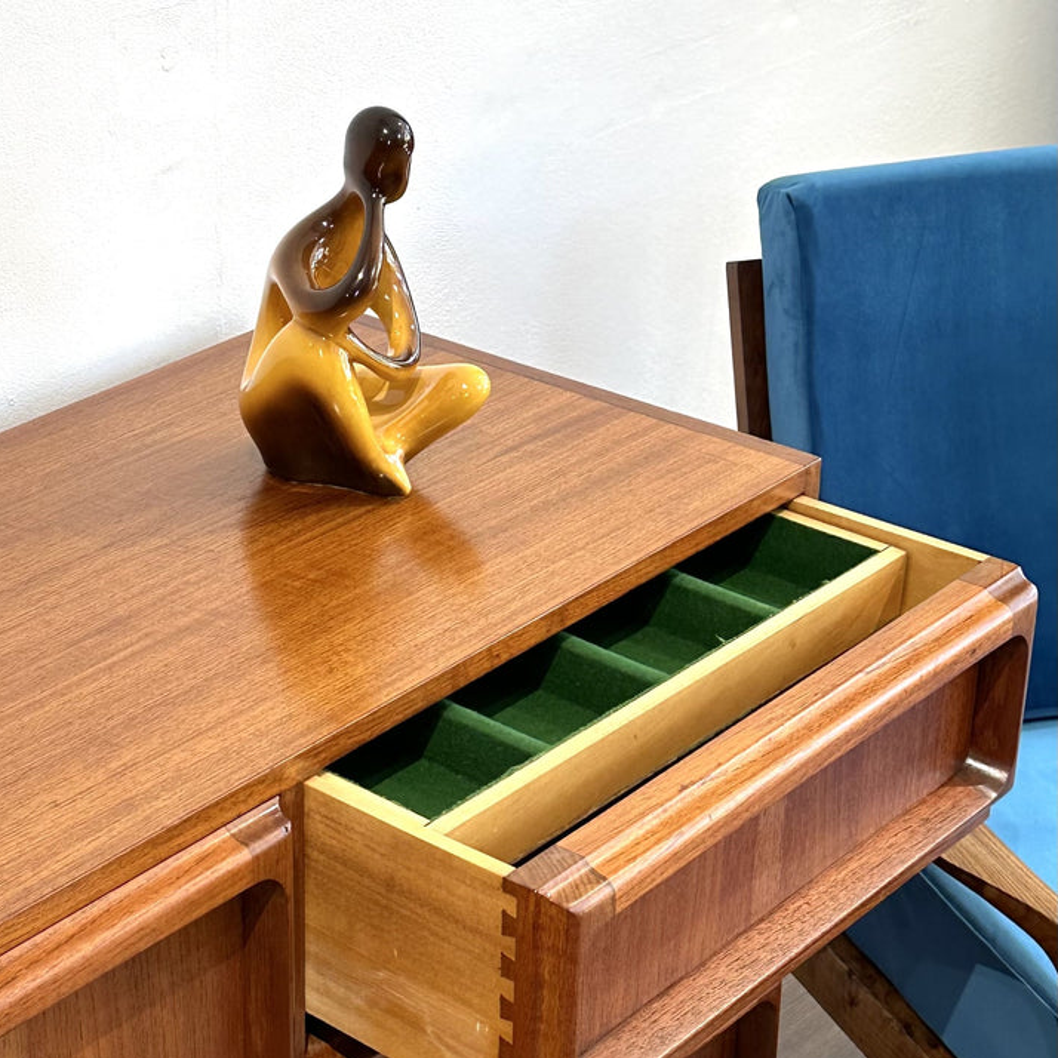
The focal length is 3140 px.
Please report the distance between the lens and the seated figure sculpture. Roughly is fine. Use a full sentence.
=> The distance between the camera and the seated figure sculpture comes out to 6 ft.
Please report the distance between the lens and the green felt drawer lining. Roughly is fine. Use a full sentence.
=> The distance between the camera and the green felt drawer lining comes out to 6 ft.
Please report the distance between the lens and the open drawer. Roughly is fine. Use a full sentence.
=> The distance between the camera and the open drawer comes out to 5 ft.
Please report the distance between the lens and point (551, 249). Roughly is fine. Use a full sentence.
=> The distance between the camera and point (551, 249) comes out to 8 ft.
